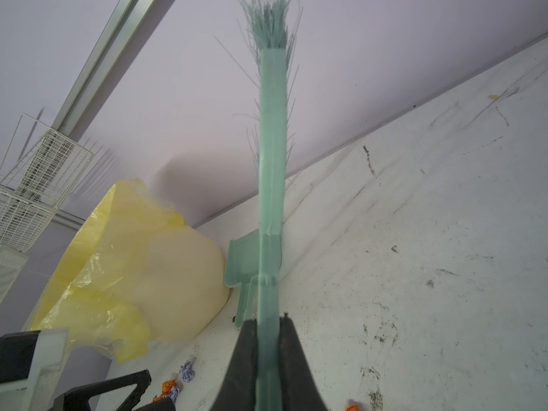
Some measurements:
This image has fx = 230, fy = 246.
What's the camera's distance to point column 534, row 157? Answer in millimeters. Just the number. 280
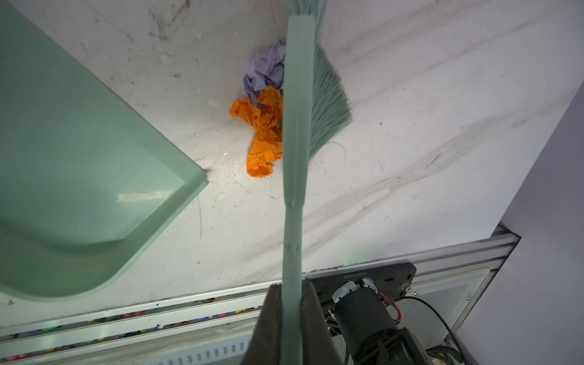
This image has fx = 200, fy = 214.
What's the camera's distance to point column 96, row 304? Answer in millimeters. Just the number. 193
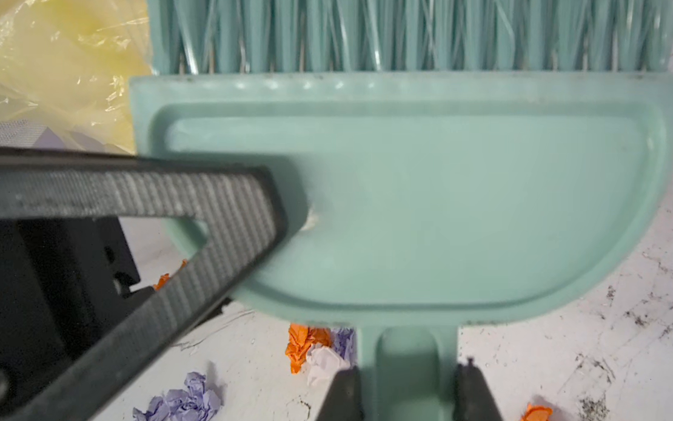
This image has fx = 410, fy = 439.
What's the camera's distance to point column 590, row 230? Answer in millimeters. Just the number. 83
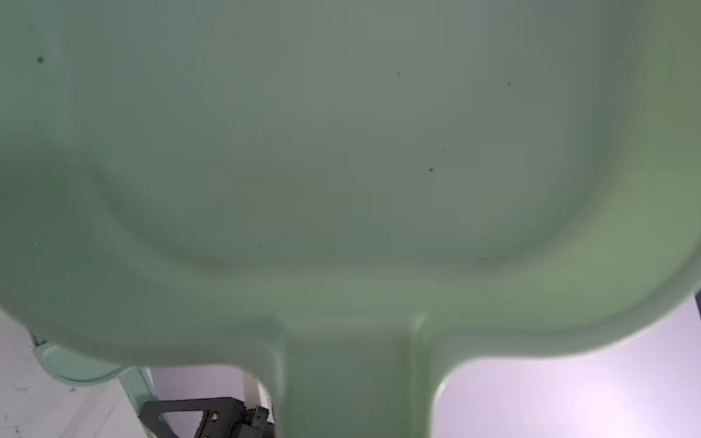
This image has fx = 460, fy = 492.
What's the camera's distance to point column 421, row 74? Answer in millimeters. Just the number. 96
